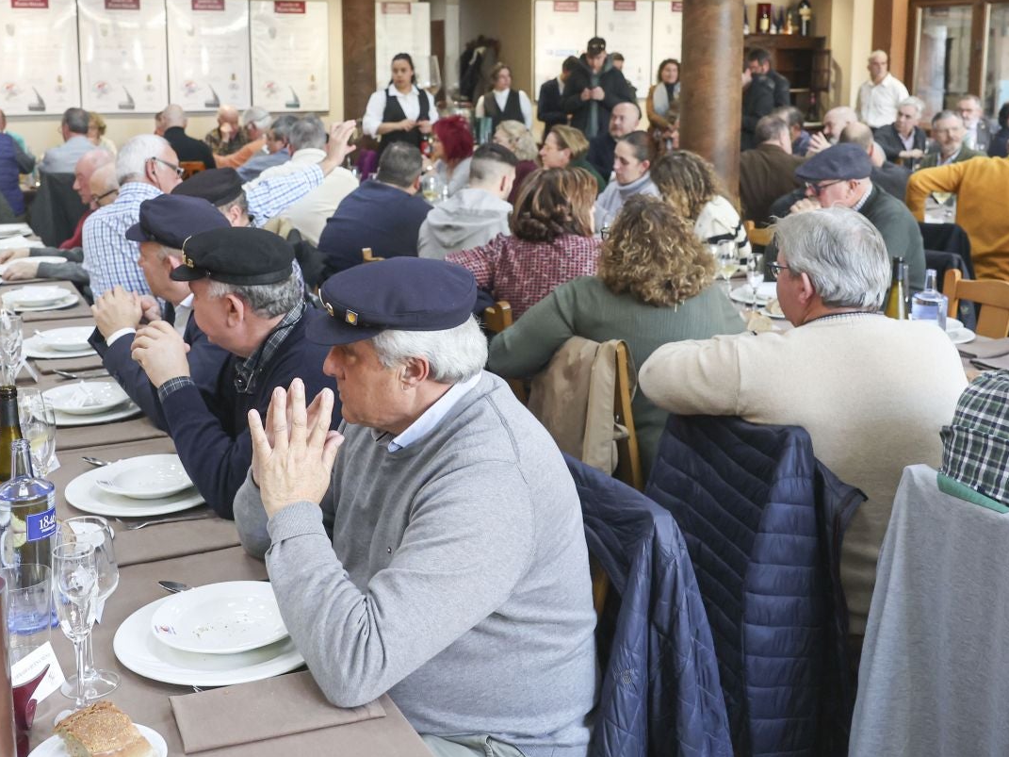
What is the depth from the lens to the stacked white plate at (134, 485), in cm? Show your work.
Opposite edges: (64, 493), (192, 481)
Real size across the line of sight ≈ 25.5 cm
Size in the image = √((192 − 64)² + (493 − 481)²) = 129 px
Focal length ≈ 1170 px
Distance from the camera = focal length × real size ÷ size in the image = 1170 × 25.5 ÷ 129 = 231.3 cm
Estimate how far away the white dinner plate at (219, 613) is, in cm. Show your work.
Opposite edges: (154, 634), (277, 604)
Real size across the line of sight ≈ 19.2 cm
Size in the image = √((277 − 154)² + (634 − 604)²) = 127 px
Distance from the camera = focal length × real size ÷ size in the image = 1170 × 19.2 ÷ 127 = 176.9 cm
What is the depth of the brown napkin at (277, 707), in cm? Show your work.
Opposite edges: (181, 740), (380, 702)
Real size across the line of sight ≈ 26.5 cm
Size in the image = √((380 − 181)² + (740 − 702)²) = 203 px
Distance from the camera = focal length × real size ÷ size in the image = 1170 × 26.5 ÷ 203 = 152.7 cm
